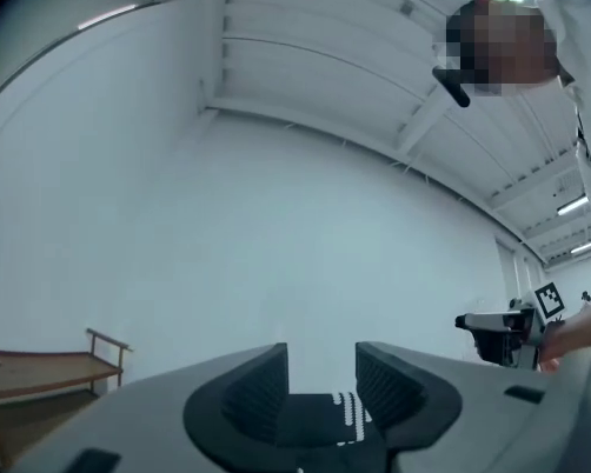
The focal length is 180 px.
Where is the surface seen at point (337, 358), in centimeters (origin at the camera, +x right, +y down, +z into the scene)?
(23.7, 73.3, 89.6)

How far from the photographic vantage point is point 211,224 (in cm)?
114.0

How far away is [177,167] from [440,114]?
2213 mm

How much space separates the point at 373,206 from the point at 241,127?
144.2cm

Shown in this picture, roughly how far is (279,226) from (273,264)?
26.9 centimetres

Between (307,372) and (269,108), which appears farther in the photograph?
(269,108)

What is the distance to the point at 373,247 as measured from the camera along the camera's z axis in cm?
128.2

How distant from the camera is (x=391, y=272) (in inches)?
47.91

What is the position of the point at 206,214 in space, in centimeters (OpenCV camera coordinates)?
(-59.6, -15.3, 116.1)

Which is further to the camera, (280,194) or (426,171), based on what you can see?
(426,171)

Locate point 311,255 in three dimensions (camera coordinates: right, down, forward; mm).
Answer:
(103, 128, 1164)

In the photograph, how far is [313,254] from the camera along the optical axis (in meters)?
1.171

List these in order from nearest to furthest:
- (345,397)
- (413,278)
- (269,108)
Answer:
1. (345,397)
2. (413,278)
3. (269,108)

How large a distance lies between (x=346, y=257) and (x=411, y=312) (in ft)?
2.240

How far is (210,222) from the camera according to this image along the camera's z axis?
3.745ft

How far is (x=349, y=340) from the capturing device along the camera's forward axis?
0.953 m

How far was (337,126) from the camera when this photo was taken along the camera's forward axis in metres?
1.564

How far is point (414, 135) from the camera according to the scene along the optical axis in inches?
54.57

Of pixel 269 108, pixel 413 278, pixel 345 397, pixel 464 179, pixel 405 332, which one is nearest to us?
pixel 345 397

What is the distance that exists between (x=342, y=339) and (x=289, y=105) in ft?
6.778

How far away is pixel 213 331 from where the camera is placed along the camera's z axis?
0.871m

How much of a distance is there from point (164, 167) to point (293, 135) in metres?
1.172

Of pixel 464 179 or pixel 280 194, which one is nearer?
pixel 280 194
